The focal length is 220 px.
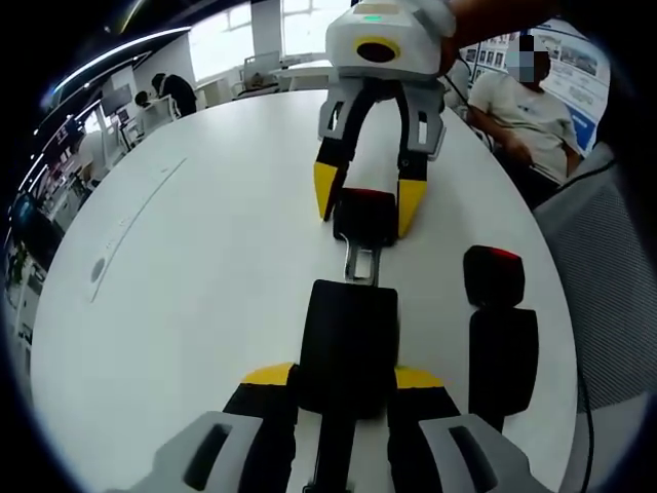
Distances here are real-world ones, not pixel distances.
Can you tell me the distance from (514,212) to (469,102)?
36.63 inches

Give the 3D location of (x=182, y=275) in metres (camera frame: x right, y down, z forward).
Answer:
(-0.139, 0.011, 0.157)

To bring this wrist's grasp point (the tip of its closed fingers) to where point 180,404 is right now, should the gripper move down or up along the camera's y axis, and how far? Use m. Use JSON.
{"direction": "down", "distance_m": 0.041}

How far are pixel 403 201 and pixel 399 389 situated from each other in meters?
0.129

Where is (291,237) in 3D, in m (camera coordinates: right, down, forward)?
(-0.040, -0.022, 0.179)

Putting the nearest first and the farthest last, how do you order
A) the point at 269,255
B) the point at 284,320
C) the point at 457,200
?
1. the point at 284,320
2. the point at 269,255
3. the point at 457,200

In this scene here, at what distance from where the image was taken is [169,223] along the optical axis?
0.194 m

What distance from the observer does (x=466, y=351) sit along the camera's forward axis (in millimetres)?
125

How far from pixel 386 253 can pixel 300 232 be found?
7.4 centimetres

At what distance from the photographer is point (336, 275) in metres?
0.160

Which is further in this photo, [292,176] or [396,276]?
[292,176]

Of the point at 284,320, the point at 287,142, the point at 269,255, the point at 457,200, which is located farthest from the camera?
the point at 287,142

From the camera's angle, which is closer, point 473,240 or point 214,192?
point 473,240

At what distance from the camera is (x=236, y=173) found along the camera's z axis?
24.1 centimetres

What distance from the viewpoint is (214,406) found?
0.103 m

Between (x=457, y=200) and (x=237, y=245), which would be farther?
(x=457, y=200)

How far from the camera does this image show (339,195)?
171 millimetres

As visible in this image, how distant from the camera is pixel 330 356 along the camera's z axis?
0.326ft

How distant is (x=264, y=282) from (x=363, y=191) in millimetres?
107

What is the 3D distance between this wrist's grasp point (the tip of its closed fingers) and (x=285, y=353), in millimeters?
39

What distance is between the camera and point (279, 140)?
29.2 centimetres

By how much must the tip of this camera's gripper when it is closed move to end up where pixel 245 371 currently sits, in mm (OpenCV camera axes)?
(-63, 11, 3)

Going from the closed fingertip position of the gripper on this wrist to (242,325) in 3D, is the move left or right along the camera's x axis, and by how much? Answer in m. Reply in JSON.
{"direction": "left", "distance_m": 0.070}

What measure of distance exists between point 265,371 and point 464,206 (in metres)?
0.242

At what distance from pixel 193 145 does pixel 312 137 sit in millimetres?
262

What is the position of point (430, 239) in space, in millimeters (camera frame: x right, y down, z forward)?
(82, -21, 180)

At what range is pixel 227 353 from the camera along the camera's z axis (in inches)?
4.89
